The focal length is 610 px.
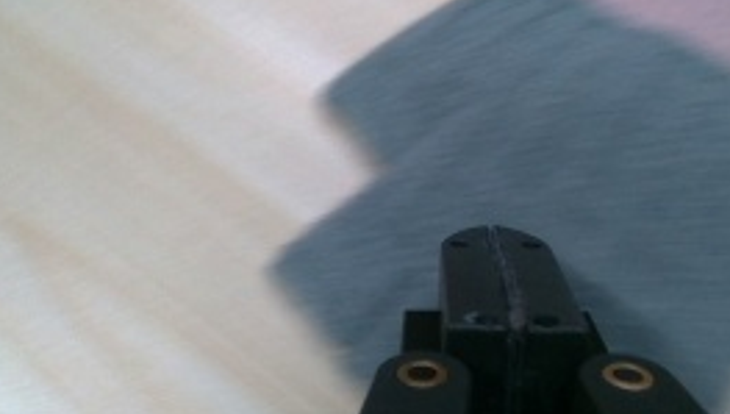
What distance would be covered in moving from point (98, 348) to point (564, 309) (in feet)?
0.324

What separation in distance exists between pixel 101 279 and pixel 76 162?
0.100 ft

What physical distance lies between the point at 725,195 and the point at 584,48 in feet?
0.161

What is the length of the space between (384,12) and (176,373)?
0.324 ft

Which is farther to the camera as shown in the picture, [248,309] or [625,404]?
[248,309]

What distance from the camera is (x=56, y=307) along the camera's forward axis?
0.135 m

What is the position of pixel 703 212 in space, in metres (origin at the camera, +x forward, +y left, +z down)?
(0.129, -0.077, 0.001)

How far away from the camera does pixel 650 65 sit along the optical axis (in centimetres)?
14.3

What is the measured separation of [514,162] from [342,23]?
5.9cm

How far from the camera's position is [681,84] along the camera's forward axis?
5.50 inches

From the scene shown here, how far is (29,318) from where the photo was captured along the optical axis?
0.135 metres

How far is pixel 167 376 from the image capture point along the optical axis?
0.126 m

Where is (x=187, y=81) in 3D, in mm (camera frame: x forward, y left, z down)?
(154, 43, -30)

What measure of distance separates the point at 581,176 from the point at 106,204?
0.107m

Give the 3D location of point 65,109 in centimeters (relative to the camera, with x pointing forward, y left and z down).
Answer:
(15.5, 7.2, -2.3)

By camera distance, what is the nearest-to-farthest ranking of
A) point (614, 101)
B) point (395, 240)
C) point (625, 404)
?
point (625, 404)
point (395, 240)
point (614, 101)

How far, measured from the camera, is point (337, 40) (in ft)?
0.505

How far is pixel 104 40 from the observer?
162 millimetres

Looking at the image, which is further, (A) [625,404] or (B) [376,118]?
(B) [376,118]

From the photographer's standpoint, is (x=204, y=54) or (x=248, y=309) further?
(x=204, y=54)

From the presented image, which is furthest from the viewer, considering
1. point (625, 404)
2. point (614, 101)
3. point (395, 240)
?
point (614, 101)

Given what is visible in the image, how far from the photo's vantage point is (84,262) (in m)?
0.138

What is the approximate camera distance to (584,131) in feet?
0.462
